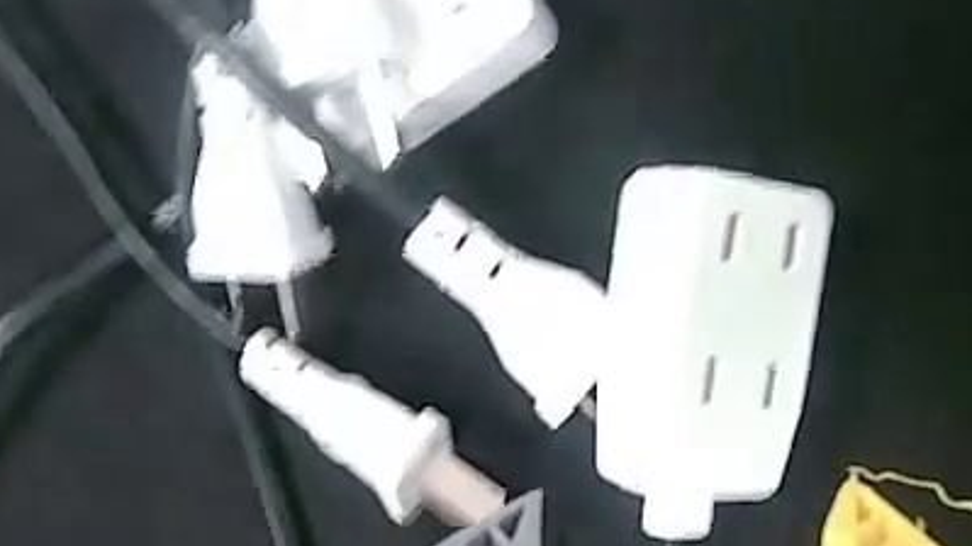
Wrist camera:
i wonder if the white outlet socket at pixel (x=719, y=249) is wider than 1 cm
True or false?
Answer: True
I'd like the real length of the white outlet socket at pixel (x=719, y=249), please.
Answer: 5.8 cm
